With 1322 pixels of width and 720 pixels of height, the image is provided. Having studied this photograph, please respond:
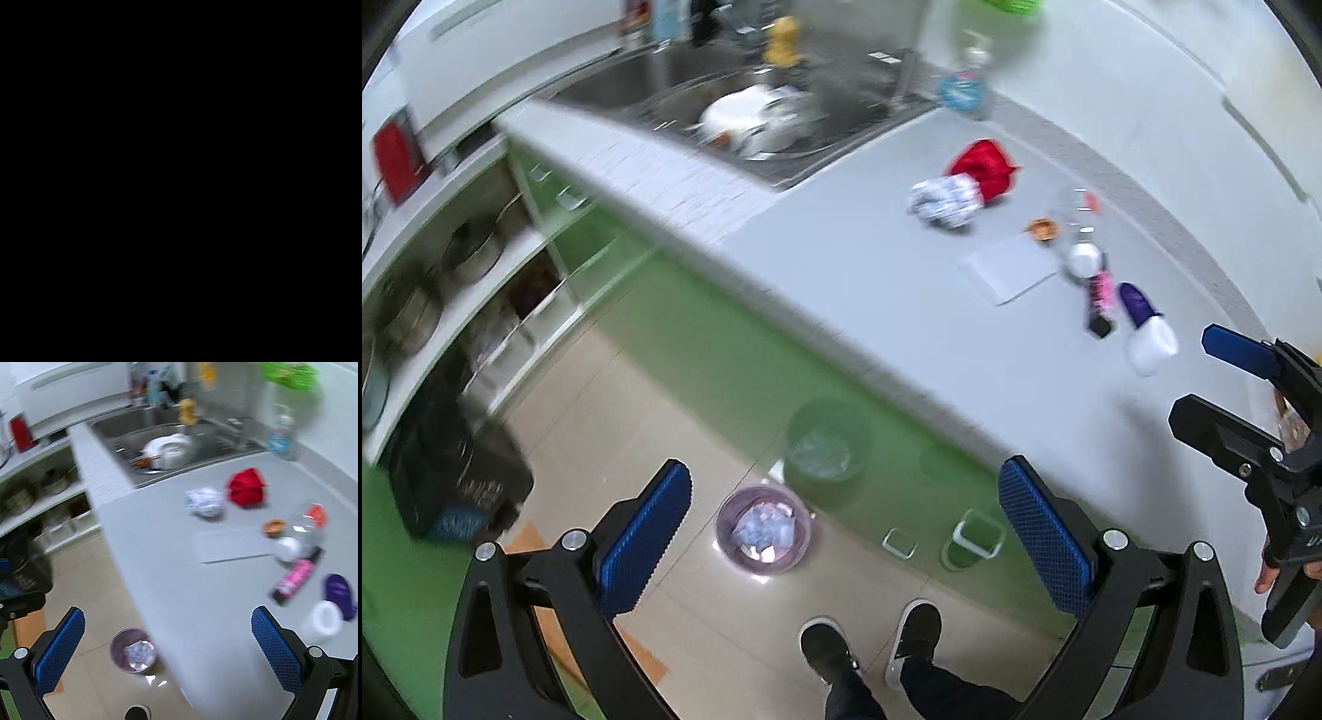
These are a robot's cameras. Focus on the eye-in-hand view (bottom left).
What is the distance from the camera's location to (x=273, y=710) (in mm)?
144

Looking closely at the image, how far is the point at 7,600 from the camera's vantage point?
10.7 cm

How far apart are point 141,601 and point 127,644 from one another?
2.619 feet

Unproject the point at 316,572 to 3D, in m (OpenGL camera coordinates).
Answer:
(0.212, -0.044, -0.255)

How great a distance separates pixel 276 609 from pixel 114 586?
1.082m

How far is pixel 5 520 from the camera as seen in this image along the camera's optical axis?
997mm

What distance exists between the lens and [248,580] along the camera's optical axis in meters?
0.251

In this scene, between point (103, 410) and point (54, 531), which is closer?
point (103, 410)

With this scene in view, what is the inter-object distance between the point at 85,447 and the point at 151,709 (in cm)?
114.3

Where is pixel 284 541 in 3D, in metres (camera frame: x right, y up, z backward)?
(0.142, 0.002, -0.245)

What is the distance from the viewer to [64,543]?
1285mm

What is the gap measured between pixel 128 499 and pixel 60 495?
99.8 cm

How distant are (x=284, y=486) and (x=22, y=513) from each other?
1.404 m

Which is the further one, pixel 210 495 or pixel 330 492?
pixel 330 492

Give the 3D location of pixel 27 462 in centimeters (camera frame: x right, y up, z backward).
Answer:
(-77.0, 42.2, -75.6)

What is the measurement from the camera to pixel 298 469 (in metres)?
0.447

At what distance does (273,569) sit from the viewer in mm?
261

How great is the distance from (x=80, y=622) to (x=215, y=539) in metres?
0.236

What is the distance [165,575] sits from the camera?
26.0cm

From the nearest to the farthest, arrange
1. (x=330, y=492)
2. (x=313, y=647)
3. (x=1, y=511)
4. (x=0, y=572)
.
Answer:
(x=313, y=647)
(x=0, y=572)
(x=330, y=492)
(x=1, y=511)

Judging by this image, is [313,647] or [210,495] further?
[210,495]

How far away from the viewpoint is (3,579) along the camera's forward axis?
81.7cm

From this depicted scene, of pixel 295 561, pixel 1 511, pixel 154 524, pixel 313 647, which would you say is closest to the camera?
pixel 313 647
